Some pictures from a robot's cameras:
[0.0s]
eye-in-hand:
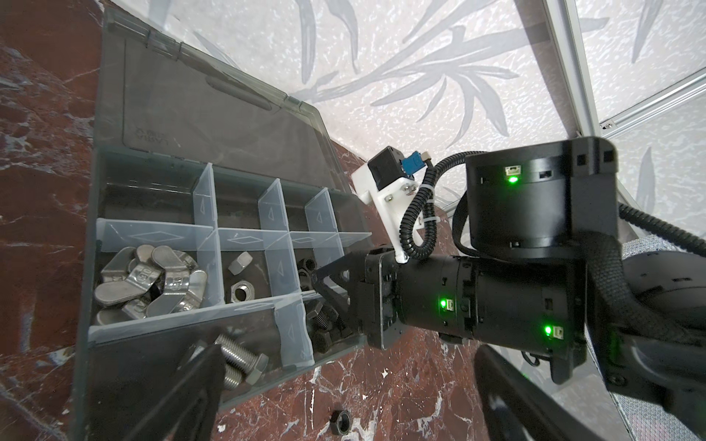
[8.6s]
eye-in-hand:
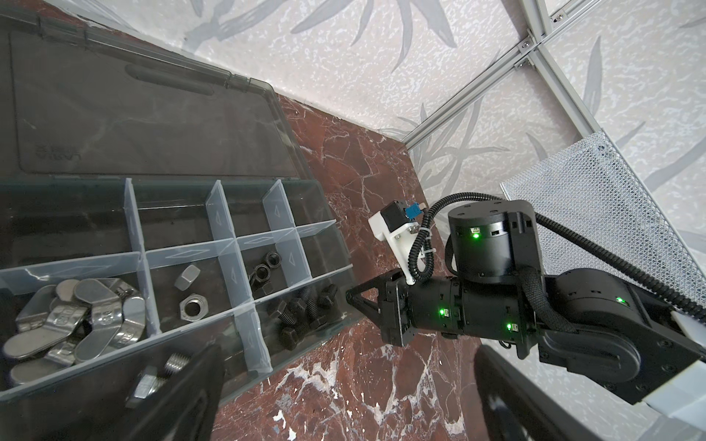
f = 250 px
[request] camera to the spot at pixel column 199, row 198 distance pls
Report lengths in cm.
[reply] 29.1cm
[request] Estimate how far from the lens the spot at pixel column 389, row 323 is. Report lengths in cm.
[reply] 26.5cm
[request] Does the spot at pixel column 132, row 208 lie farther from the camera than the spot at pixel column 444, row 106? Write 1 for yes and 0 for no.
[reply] 0
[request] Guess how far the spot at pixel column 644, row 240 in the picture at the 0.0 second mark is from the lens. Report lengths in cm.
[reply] 47.2cm
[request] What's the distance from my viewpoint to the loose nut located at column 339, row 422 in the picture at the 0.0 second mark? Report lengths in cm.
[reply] 28.1cm
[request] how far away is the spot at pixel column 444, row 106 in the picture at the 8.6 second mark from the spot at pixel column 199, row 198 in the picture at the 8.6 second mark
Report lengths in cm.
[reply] 67.4cm
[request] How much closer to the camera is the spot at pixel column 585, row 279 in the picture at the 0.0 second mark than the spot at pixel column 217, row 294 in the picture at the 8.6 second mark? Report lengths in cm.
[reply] 13.1cm
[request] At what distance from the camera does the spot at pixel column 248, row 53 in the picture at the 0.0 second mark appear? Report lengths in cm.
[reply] 39.7cm
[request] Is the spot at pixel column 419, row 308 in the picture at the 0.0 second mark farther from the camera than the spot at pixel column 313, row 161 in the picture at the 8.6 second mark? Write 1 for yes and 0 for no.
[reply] 0
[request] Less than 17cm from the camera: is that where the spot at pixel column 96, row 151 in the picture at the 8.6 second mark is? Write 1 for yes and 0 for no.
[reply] 0
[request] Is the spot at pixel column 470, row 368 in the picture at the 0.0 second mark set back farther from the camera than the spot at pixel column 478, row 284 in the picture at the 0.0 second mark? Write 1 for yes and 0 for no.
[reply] 1
